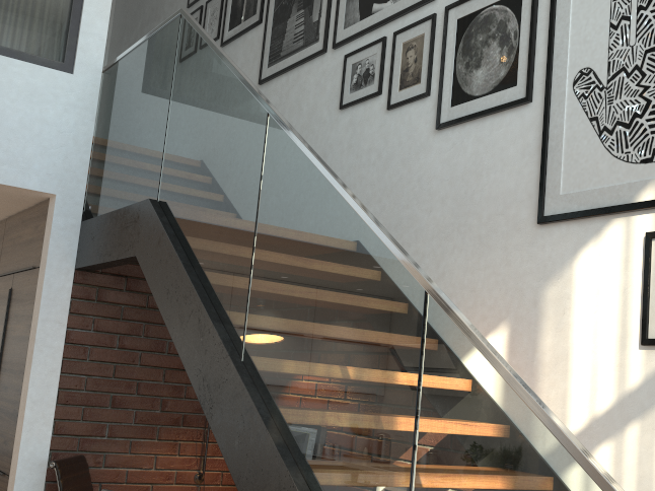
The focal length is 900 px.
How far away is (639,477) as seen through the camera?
309 cm

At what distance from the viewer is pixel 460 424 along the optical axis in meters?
2.20

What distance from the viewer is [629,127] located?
11.0ft

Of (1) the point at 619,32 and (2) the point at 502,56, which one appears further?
(2) the point at 502,56

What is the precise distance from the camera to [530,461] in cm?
198

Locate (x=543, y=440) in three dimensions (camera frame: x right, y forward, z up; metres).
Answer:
(0.47, 1.96, -0.43)

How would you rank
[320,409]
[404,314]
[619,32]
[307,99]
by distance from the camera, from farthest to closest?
[307,99], [619,32], [320,409], [404,314]

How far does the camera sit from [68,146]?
511 centimetres

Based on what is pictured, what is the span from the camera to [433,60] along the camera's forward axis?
454cm

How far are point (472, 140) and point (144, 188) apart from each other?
1.61 metres

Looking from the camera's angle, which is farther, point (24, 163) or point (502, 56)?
point (24, 163)

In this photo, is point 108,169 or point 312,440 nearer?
point 312,440

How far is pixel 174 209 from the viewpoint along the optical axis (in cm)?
405

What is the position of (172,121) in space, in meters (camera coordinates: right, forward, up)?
(-0.73, 4.25, 0.58)

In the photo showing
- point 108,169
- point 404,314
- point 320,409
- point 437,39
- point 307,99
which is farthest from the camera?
point 307,99

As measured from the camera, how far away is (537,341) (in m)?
3.61

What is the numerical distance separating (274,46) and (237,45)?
0.66 metres

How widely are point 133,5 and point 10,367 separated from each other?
16.1ft

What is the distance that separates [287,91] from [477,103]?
1.99 meters

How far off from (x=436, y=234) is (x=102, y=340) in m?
2.06

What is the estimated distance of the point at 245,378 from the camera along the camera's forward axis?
10.3 feet

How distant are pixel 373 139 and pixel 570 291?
1.73 metres

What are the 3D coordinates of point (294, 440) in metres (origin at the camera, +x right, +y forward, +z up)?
(-0.10, 2.85, -0.62)
